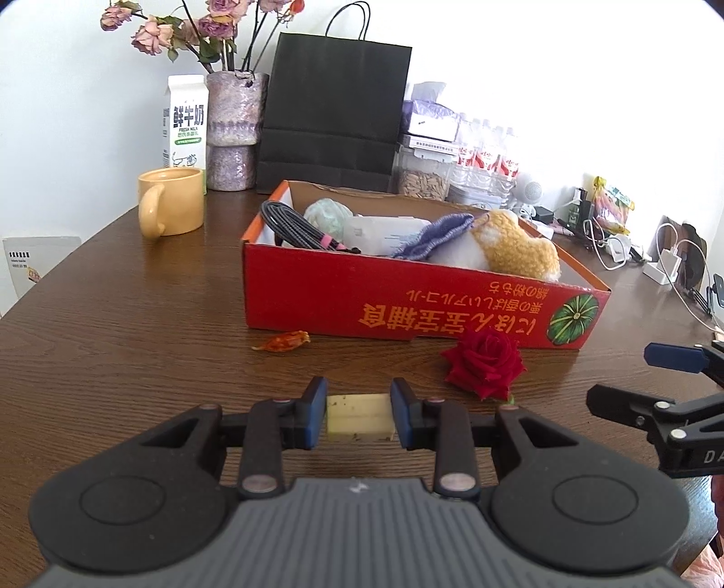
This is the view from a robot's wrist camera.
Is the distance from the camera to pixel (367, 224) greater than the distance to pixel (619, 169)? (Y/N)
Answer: N
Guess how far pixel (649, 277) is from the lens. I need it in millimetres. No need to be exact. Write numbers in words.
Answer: Six hundred thirty-seven millimetres
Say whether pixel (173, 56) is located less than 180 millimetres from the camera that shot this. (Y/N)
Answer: N
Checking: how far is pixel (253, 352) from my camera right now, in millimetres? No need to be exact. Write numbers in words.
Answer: Two hundred thirty-four millimetres
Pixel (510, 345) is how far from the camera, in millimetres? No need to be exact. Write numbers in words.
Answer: Two hundred twenty-four millimetres
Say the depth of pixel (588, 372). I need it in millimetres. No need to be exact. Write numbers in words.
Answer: Two hundred sixty-seven millimetres
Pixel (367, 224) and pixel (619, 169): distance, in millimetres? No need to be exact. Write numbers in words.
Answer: Nine hundred twenty-five millimetres
